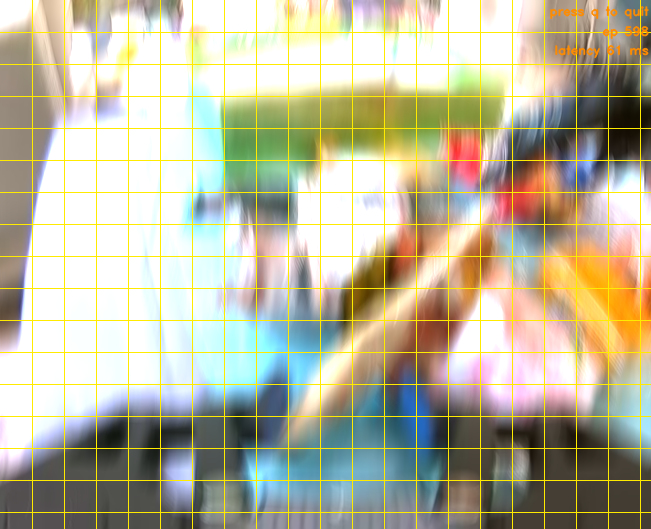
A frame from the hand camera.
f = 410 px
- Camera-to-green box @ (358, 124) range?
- approx. 12.3 in
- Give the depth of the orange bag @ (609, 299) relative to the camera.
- approx. 6.8 in
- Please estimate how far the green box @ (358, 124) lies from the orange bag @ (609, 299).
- approx. 8.8 in
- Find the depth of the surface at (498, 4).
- approx. 129.8 in
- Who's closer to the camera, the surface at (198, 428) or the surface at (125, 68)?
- the surface at (198, 428)
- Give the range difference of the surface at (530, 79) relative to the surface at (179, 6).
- approx. 28.8 in
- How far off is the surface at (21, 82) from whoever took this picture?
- approx. 15.6 in
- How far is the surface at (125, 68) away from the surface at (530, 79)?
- approx. 113.0 in
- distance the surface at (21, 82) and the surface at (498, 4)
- approx. 171.1 in
